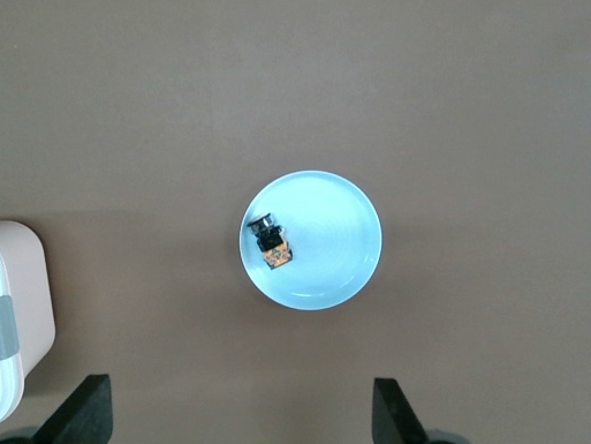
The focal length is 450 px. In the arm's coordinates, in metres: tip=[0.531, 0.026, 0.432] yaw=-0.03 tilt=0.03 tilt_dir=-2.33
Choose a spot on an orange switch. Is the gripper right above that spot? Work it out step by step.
Orange switch: pixel (271, 243)
Spot straight below the gripper: (269, 230)
Offset right in the picture: about 0.001 m
Offset up in the picture: about -0.017 m
Picture right, in the arm's axes = (cos(yaw), sin(yaw)) = (cos(-0.03), sin(-0.03)) = (1.000, -0.030)
Picture up, in the arm's axes = (-sin(yaw), cos(yaw)) = (0.030, 1.000)
Move = offset right * picture right + offset up * picture up = 0.001 * (1.000, -0.030) + (-0.017) * (0.030, 1.000) = (0.000, -0.017) m
Target = tip + move = (0.531, 0.026) + (0.000, -0.017) = (0.531, 0.009) m
Distance to move = sqrt(0.000^2 + (-0.017)^2) = 0.017 m
Lined up (within 0.02 m)? 0.017 < 0.02, so yes
